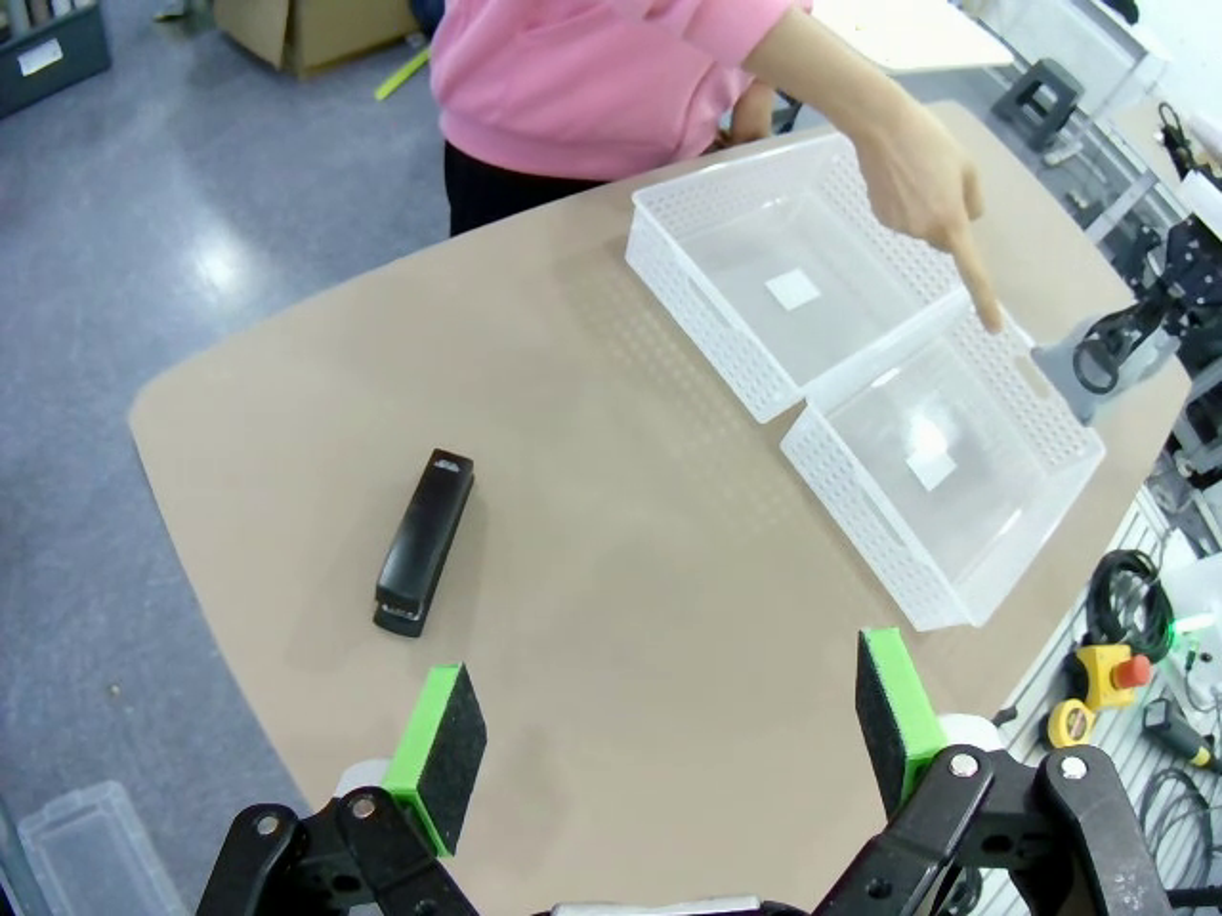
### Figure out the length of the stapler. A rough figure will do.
12 centimetres

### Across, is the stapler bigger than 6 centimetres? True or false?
false

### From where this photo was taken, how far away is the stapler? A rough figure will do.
40 centimetres

